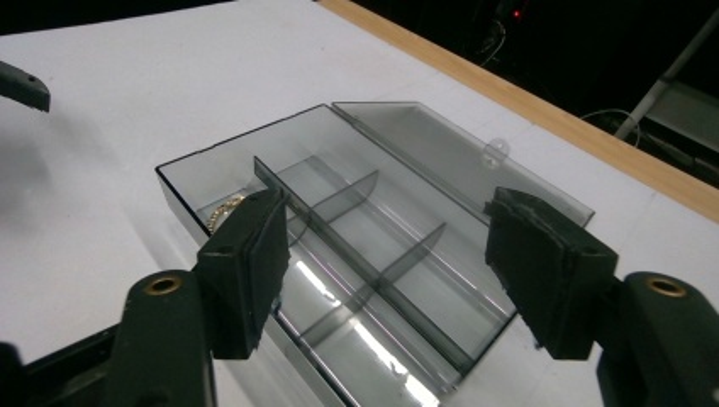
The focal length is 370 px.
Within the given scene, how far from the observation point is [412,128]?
1.094ft

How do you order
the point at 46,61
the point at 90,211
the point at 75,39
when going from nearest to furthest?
1. the point at 90,211
2. the point at 46,61
3. the point at 75,39

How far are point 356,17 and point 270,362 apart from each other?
1.697 feet

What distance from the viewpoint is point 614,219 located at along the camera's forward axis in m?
0.29

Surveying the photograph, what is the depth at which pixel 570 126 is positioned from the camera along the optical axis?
412 millimetres

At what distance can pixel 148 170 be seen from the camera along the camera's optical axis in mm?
260

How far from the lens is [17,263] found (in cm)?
20.0

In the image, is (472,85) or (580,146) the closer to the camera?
(580,146)

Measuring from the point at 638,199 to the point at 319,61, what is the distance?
330 mm

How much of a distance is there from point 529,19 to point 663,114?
723 mm

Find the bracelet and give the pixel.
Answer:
(222, 211)

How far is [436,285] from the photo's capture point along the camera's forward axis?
0.22 m

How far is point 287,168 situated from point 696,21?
151.2 centimetres

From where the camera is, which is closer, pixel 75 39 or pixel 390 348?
pixel 390 348

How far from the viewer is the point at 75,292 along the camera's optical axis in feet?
0.63

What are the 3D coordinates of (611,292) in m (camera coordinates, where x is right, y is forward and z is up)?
(0.049, 0.070, -0.017)

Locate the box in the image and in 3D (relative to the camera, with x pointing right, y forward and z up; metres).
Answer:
(356,246), at (-0.001, 0.235, -0.027)

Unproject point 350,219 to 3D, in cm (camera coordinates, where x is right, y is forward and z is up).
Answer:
(-0.5, 24.9, -1.0)

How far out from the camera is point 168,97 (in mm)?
321
